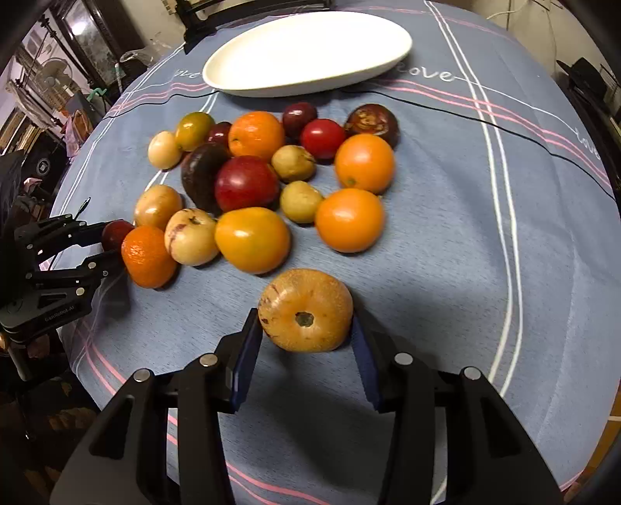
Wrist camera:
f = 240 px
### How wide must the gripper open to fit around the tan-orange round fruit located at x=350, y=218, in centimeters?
About 4 cm.

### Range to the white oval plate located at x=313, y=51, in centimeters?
About 22 cm.

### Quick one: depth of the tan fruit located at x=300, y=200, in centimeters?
About 14 cm.

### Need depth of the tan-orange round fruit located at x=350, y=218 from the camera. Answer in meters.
About 0.12 m.

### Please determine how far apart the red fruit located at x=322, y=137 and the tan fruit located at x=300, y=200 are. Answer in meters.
About 0.05 m.

